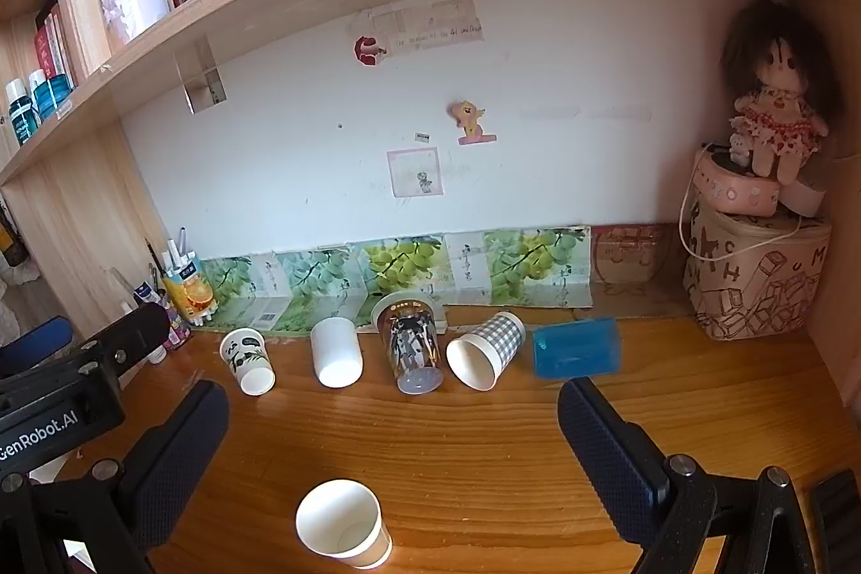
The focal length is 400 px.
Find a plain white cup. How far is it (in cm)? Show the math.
Position in the image: (333, 336)
Opposite edges: (313, 355), (360, 349)
Span in pixels = √((360 − 313)² + (355 − 349)²) = 47 px
Physical span ≈ 6.3 cm
Depth = focal length × physical span ÷ span in pixels = 400 × 6.3 ÷ 47 = 53.6 cm
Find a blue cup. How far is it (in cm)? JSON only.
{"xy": [583, 347], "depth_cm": 40.1}
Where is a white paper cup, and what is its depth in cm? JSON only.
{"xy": [241, 351], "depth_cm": 53.2}
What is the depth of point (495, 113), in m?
0.466
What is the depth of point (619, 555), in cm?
23.7
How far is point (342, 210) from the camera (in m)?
0.609
